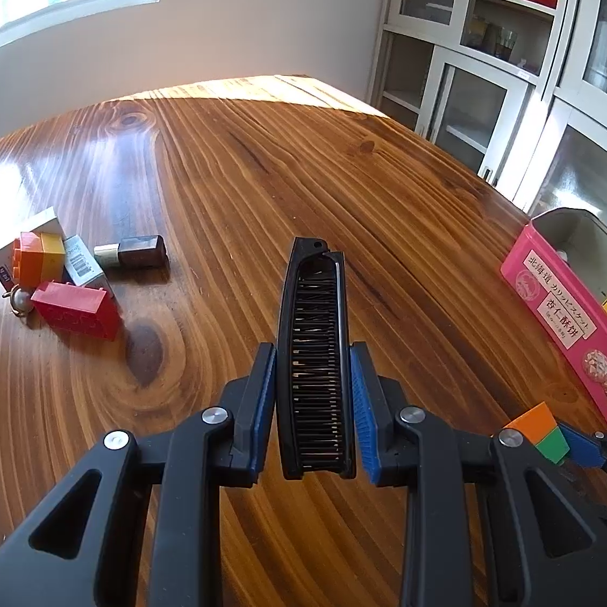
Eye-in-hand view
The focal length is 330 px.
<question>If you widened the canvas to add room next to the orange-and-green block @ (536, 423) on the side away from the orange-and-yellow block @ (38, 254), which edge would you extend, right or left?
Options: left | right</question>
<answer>right</answer>
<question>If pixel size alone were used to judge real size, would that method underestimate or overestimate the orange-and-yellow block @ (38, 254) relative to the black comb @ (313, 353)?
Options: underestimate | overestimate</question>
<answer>underestimate</answer>
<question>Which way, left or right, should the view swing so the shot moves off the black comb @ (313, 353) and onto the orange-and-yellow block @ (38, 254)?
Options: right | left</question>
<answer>left</answer>
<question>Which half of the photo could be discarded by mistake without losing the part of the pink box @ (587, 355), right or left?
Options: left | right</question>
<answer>left</answer>
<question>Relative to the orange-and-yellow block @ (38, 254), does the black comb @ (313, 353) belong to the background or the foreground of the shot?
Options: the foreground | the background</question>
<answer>the foreground</answer>
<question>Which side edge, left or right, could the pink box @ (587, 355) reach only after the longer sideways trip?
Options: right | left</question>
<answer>left</answer>
